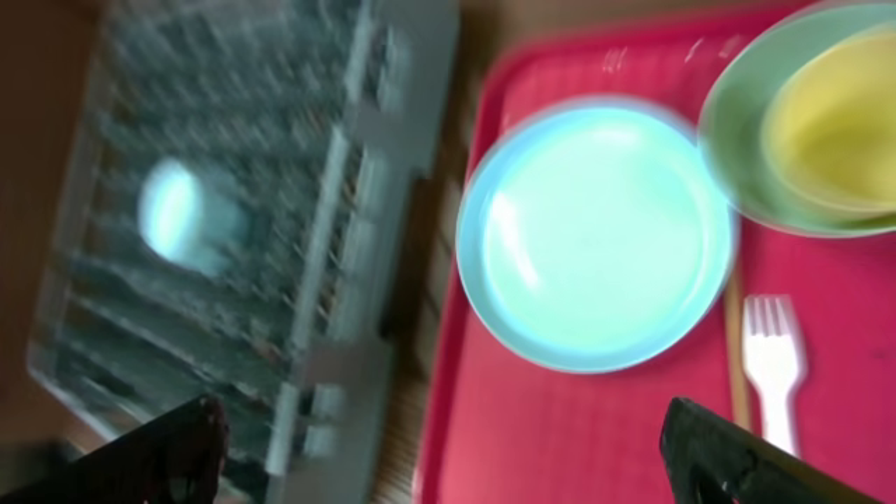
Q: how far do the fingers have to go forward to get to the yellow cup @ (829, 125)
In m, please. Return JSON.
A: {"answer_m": 0.136}
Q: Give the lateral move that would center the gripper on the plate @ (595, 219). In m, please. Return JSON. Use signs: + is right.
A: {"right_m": 0.105}
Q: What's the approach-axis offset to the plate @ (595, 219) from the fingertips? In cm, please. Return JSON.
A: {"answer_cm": 22.9}
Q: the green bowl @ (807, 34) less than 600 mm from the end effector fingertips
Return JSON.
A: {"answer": true}
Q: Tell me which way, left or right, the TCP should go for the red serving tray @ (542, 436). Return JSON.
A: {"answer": "right"}
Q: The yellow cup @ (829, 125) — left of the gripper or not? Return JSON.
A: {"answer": false}
